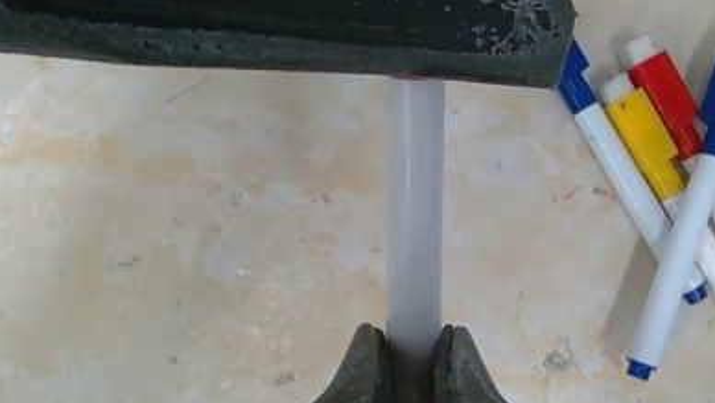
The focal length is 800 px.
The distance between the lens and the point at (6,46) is 72 millimeters.
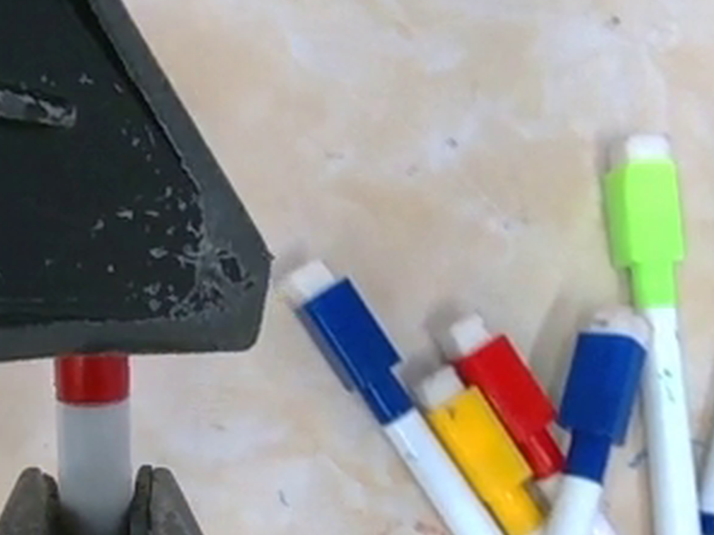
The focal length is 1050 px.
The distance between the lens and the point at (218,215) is 116 millimeters.
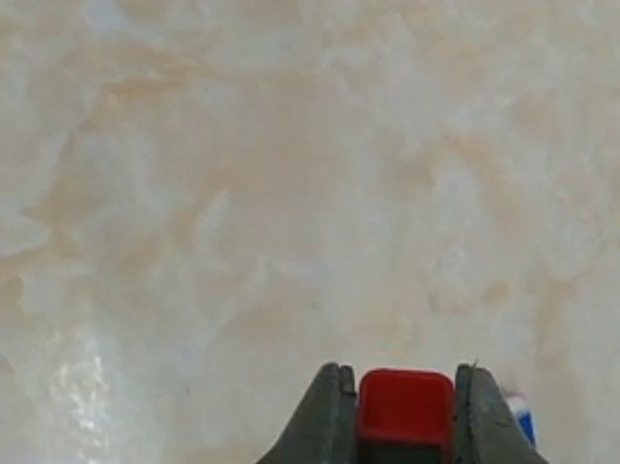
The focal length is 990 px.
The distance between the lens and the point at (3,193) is 269 millimeters.
